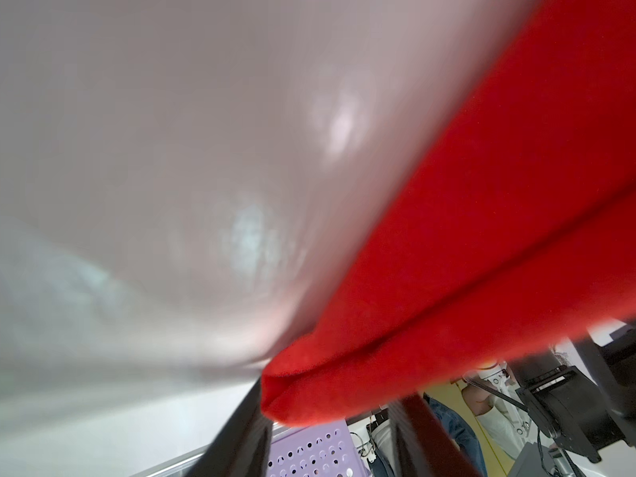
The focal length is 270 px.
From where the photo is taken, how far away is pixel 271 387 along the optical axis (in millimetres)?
88

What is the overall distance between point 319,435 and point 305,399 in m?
0.411

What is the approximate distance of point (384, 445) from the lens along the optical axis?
0.766 meters

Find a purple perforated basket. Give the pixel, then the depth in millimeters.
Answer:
(309, 454), 398 millimeters

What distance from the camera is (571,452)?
13.23 inches

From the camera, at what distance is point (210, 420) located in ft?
0.466

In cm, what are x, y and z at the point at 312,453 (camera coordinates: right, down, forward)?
(-0.8, 30.0, 39.9)

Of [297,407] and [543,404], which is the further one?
[543,404]

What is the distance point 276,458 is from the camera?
38.6 centimetres

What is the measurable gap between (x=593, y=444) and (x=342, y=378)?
0.456 metres

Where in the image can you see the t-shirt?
[516,247]

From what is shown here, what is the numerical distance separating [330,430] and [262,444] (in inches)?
15.91

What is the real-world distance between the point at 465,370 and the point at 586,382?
1.548 feet

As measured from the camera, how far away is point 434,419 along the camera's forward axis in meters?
0.072

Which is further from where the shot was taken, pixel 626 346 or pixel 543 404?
pixel 543 404

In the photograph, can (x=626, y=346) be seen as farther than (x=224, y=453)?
Yes

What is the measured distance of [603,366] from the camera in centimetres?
16.9

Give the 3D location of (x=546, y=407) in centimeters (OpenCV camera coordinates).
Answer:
(31.4, 21.7, 36.3)

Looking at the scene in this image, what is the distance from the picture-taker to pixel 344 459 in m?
0.408
